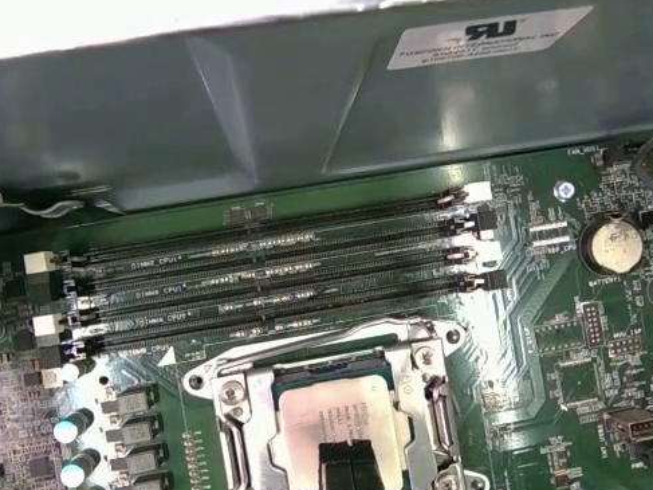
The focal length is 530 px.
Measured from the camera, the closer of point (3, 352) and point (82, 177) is point (82, 177).
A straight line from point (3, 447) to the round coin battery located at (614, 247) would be 231 mm long.
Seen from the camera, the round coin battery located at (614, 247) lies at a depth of 198 mm.
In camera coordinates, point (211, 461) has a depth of 186 mm.
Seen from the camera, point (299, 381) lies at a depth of 184 mm.
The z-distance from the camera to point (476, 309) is 198 mm.
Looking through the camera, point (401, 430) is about 186 mm away.
